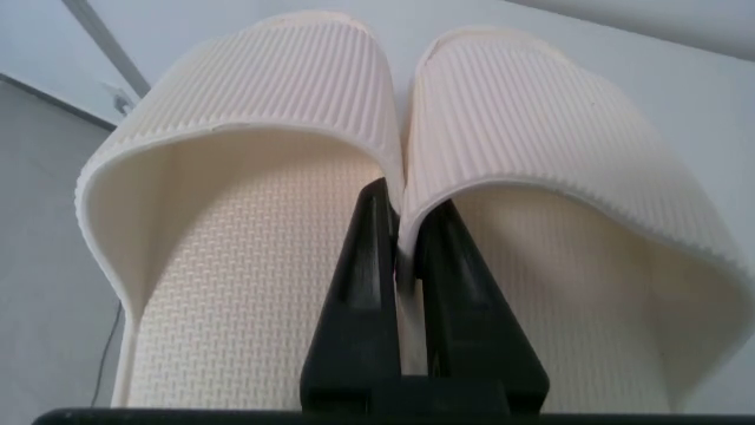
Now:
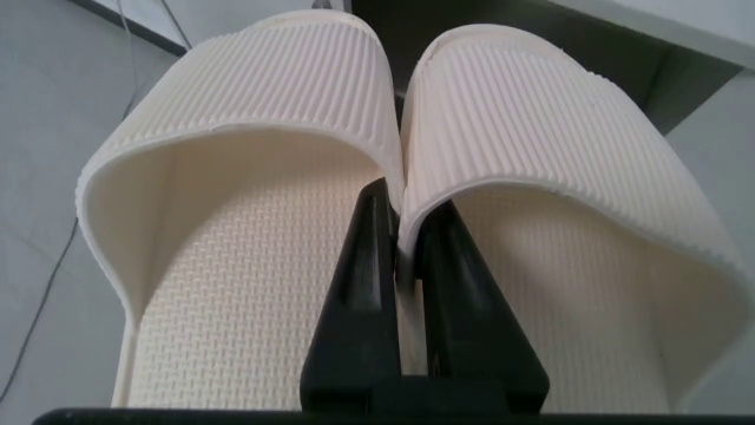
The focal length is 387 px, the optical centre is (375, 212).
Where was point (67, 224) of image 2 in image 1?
[92, 370]
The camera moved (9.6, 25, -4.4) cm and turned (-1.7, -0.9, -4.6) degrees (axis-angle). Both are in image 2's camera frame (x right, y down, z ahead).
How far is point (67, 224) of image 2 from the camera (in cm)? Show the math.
Match in image 1: (92, 370)
Lens distortion: small
Corrected for the turn = (92, 370) rotated by (1.7, 0.9, 4.6) degrees = (93, 333)
Shift in y = 333 - 224 = 109 px
Pixels from centre = 333 - 212 = 121 px
Depth = (focal length * move down - pixels from centre * move ahead) / shift = (387 * 25 - 121 * (-4.4)) / 109 = (9675 - (-532.4)) / 109 = 10207.4 / 109 = 93.6 cm
